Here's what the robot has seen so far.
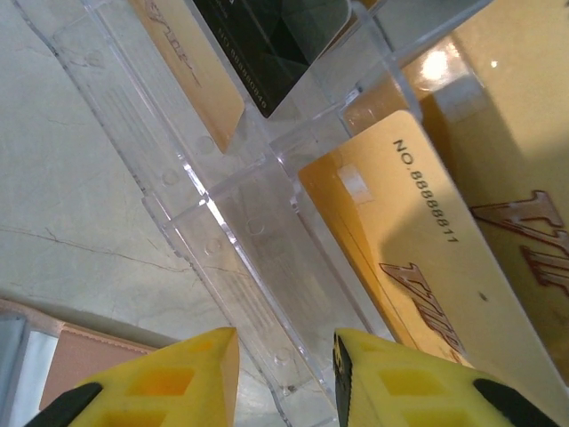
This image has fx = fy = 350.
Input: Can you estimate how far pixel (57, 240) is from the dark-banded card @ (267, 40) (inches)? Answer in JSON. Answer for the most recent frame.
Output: {"answer_in": 5.4}
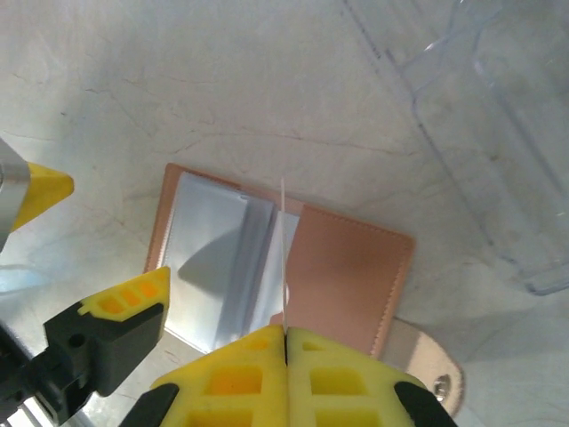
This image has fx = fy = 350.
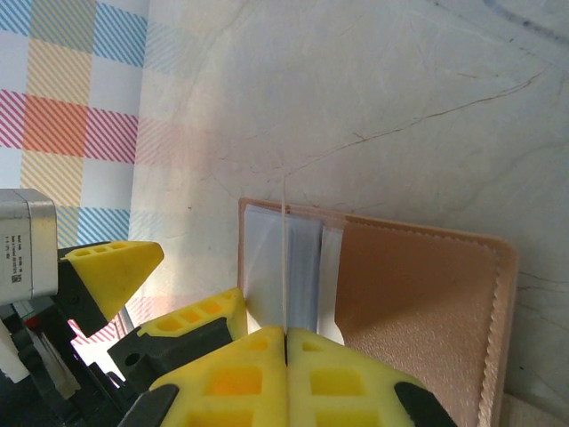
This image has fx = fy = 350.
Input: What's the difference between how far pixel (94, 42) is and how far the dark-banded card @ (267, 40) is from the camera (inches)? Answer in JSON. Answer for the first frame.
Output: {"answer_in": 2.8}
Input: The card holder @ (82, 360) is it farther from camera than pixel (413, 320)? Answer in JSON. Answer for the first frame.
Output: {"answer": true}
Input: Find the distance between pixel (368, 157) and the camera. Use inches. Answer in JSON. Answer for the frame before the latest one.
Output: {"answer_in": 7.0}
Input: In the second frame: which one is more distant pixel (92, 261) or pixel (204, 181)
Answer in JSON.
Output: {"answer": "pixel (92, 261)"}
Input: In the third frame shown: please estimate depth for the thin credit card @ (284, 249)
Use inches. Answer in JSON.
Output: {"answer_in": 6.4}
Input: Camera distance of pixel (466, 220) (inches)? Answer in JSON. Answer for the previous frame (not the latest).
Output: {"answer_in": 6.2}
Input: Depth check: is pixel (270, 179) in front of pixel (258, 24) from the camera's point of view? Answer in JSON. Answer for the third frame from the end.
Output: {"answer": false}
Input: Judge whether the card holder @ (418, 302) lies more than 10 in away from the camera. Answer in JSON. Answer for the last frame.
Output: {"answer": false}
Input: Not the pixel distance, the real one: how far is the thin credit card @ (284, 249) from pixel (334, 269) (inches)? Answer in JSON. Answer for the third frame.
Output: {"answer_in": 1.1}
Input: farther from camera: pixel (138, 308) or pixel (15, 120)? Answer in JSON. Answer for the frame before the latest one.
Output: {"answer": "pixel (15, 120)"}
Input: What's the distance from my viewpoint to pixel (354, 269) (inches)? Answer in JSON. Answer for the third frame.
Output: {"answer_in": 5.2}
